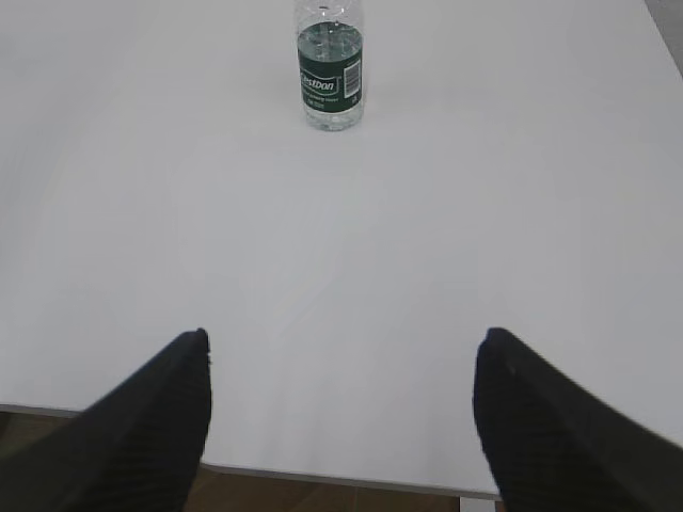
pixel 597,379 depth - 34.8 centimetres
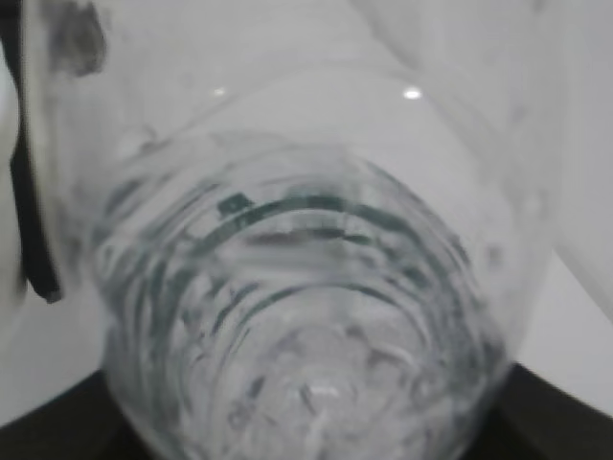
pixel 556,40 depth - 41.0 centimetres
